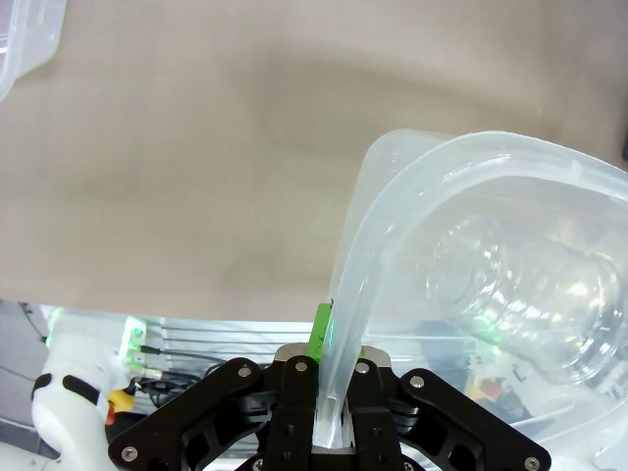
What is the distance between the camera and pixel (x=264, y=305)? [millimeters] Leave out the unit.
396

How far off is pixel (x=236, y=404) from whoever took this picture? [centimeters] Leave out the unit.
9.5

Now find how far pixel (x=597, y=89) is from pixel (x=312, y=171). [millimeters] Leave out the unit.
365

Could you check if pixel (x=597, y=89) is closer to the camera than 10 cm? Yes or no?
No.

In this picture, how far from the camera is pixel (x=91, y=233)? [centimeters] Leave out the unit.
31.1

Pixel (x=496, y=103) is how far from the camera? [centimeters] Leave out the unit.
30.4

